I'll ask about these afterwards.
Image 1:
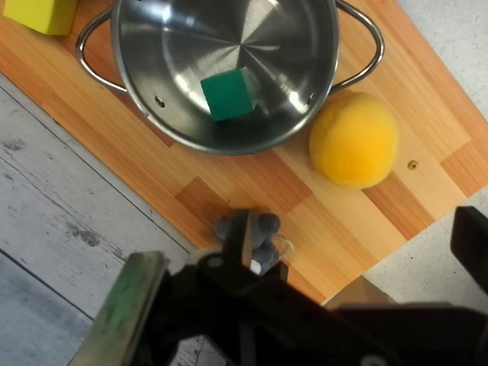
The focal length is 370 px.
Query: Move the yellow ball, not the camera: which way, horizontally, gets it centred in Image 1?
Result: Left
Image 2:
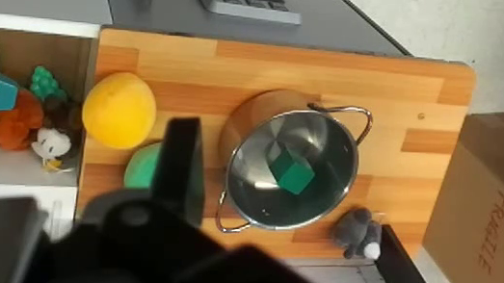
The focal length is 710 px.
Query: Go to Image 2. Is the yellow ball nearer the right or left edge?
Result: Left
